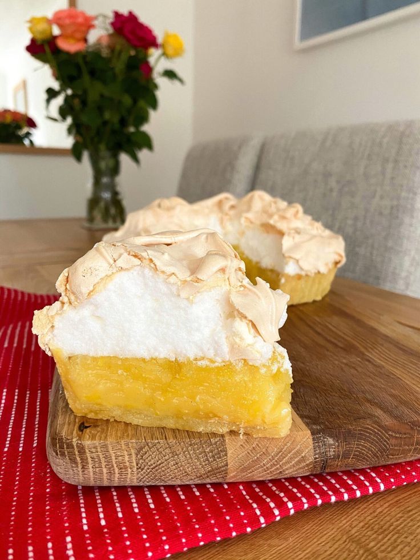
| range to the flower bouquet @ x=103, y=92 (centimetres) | 131.1 |
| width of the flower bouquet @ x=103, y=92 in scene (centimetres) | 26.4 |
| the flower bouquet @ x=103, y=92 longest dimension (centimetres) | 40.7 |
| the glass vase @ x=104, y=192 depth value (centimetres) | 146.2 |
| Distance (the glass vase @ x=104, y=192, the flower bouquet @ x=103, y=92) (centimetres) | 22.8 |
